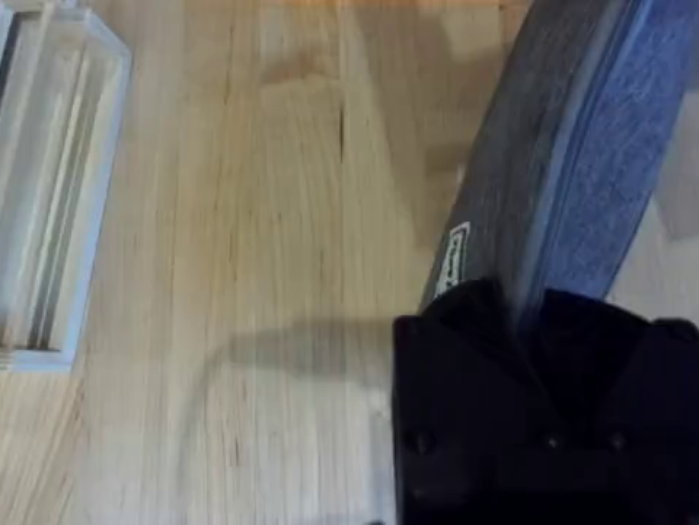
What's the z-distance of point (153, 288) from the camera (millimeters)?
292 millimeters.
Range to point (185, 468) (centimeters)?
26.9 centimeters.
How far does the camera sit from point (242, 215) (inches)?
11.6 inches.
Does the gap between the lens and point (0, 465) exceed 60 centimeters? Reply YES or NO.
NO.
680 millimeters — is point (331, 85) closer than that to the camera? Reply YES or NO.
YES.
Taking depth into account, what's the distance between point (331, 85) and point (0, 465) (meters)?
0.265 meters.
